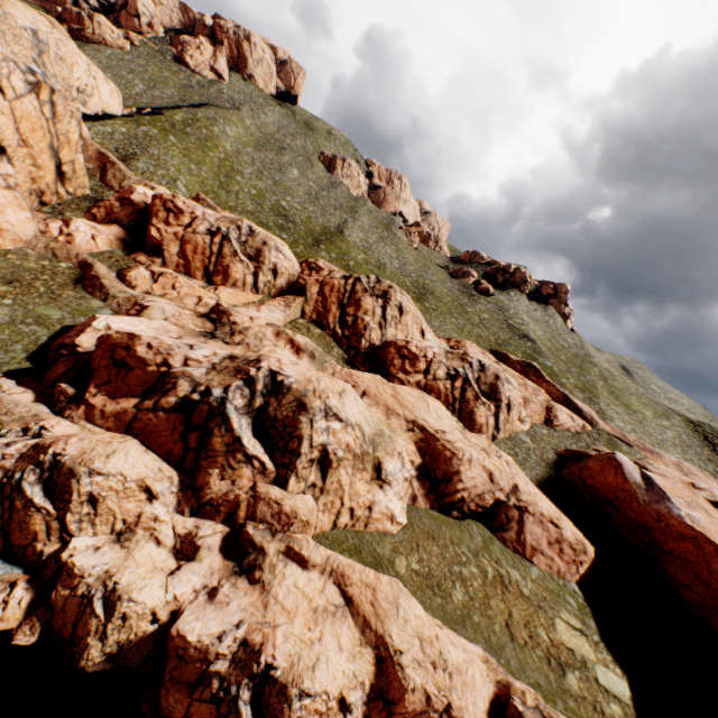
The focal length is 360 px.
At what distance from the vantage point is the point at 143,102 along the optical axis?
7075 centimetres

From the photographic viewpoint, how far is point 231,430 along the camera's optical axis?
18.7 m

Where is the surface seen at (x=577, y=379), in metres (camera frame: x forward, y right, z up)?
(61.34, 37.29, -3.55)

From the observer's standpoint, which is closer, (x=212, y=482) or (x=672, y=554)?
(x=212, y=482)

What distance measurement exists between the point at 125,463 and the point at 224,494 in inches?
187

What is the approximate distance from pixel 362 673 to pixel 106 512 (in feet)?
42.5

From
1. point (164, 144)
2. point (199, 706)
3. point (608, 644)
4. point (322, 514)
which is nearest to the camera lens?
point (199, 706)

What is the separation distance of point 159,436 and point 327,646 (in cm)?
1244

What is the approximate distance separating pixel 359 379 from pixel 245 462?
55.7 ft

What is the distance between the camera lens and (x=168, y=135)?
59.1 meters

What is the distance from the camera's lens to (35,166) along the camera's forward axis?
3456 cm

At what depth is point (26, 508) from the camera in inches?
577

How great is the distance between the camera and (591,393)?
58.8 meters

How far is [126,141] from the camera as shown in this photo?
5225 cm

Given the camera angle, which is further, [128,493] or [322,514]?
[322,514]

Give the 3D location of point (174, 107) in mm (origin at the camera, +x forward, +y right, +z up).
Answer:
(70000, -35984, 49109)

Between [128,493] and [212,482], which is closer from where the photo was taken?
[128,493]

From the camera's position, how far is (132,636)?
45.5ft

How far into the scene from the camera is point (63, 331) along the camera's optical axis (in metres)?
25.3

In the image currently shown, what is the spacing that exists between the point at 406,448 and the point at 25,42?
4815 centimetres

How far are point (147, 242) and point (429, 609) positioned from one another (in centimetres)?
4154

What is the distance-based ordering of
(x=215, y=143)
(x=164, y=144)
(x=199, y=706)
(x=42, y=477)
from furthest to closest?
1. (x=215, y=143)
2. (x=164, y=144)
3. (x=42, y=477)
4. (x=199, y=706)

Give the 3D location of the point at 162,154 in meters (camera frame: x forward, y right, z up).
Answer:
(54.66, -29.98, 31.17)
